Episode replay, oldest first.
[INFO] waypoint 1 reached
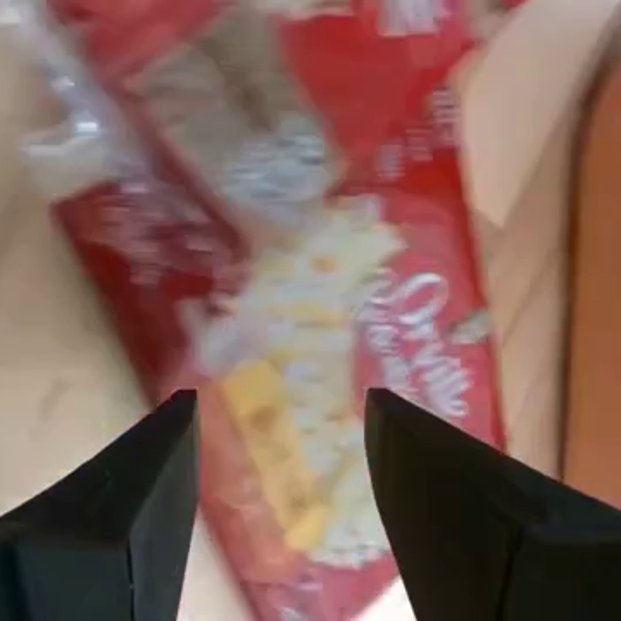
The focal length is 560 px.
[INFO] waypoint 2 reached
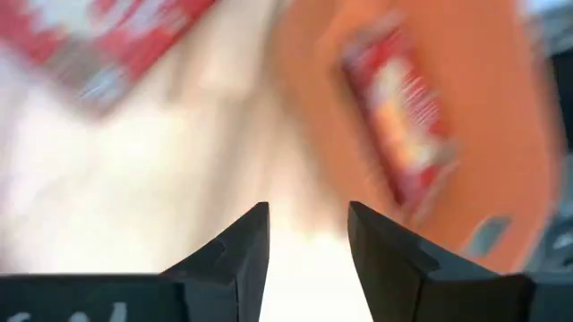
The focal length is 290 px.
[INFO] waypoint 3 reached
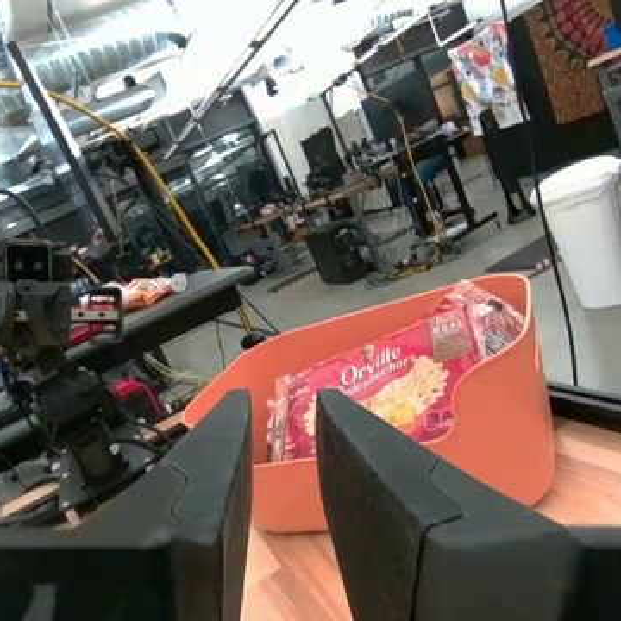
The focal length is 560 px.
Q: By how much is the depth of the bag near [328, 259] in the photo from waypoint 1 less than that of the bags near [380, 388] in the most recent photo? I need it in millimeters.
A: 294 mm
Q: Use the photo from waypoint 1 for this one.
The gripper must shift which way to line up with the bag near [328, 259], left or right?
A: right
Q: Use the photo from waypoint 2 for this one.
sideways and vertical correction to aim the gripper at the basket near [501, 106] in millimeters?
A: 199 mm to the right, then 8 mm up
